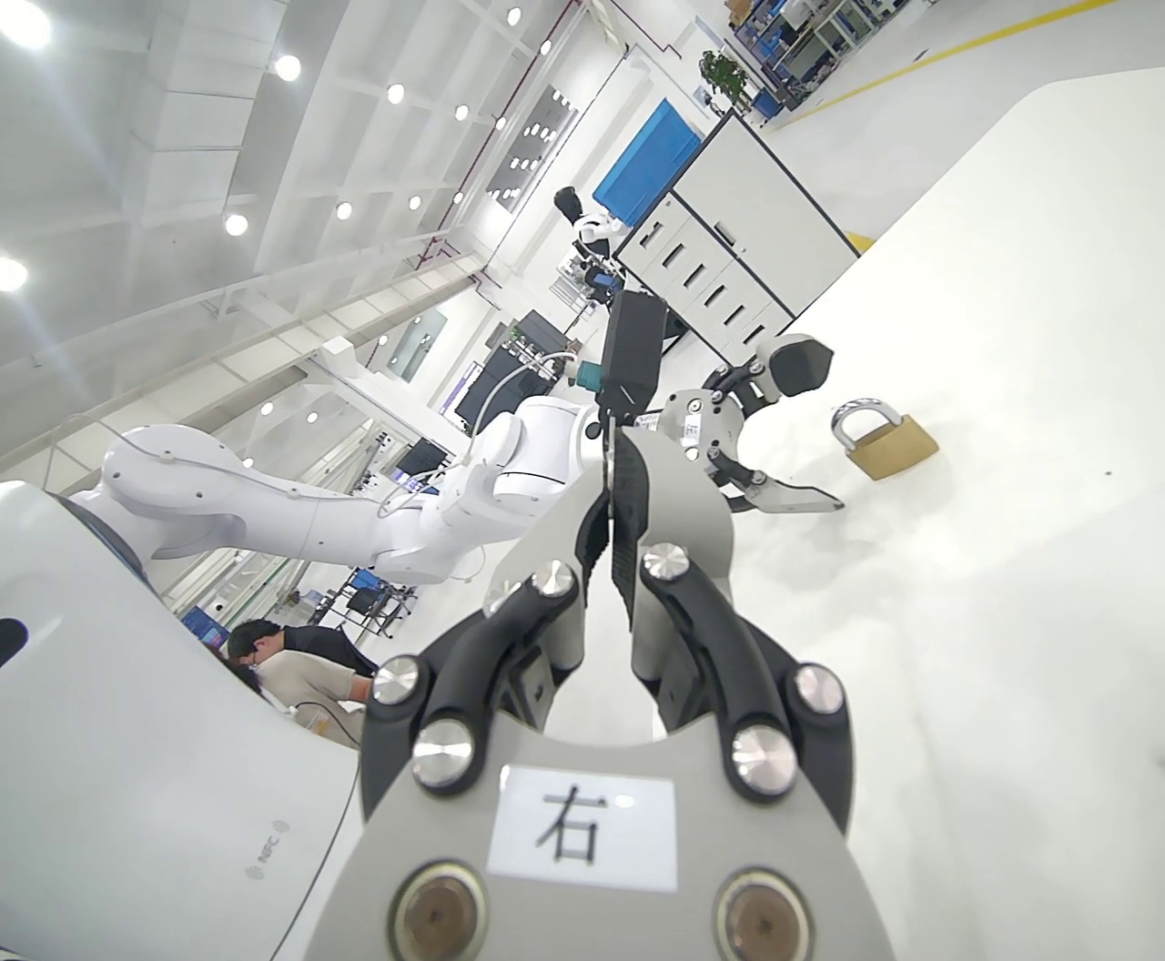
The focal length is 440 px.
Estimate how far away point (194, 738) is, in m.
0.295
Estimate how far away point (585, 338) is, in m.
6.031
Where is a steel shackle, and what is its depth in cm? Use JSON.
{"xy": [847, 409], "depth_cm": 28.1}
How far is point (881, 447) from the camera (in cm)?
27.3
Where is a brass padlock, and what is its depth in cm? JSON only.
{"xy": [899, 445], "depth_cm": 26.9}
